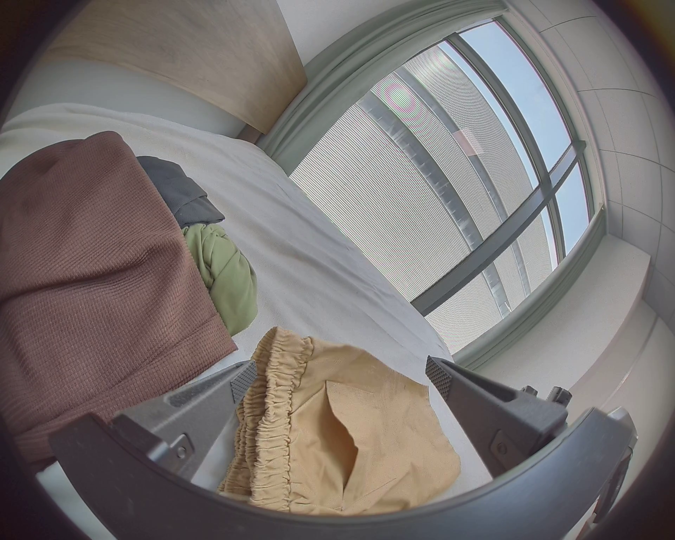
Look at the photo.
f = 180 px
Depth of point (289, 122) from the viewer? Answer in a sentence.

The range from the camera to point (289, 122) is 78.4 centimetres.

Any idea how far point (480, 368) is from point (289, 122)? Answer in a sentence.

The distance of point (480, 368) from point (289, 122) is about 257.1 centimetres.

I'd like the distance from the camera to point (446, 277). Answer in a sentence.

Relative to the camera, point (446, 277) sits at a depth of 133.1 centimetres.

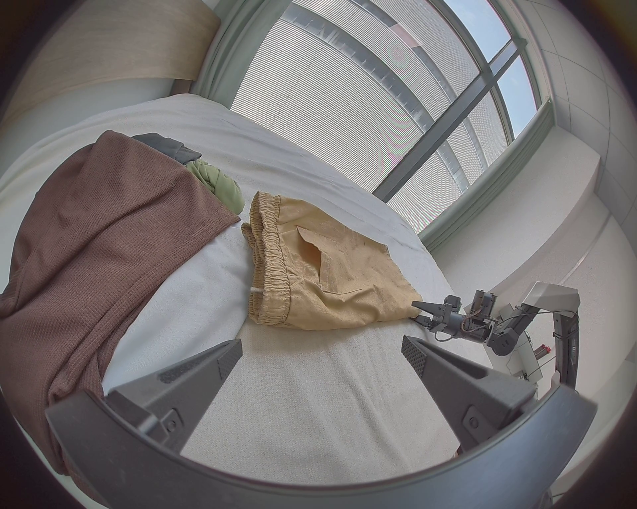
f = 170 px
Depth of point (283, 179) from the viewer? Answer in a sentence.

The range from the camera to point (283, 179) is 46.5 centimetres.

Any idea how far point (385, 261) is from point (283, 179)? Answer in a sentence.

The distance of point (385, 261) from point (283, 179) is about 39.5 centimetres.

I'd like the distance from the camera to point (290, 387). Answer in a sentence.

Relative to the camera, point (290, 387) sits at a depth of 16.0 centimetres.

